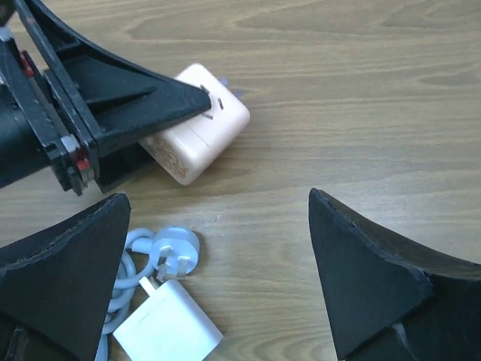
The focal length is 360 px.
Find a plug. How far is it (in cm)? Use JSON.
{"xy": [168, 334], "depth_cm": 24.1}
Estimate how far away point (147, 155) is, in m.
0.27
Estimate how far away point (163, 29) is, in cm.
35.0
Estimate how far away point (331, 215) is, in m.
0.12
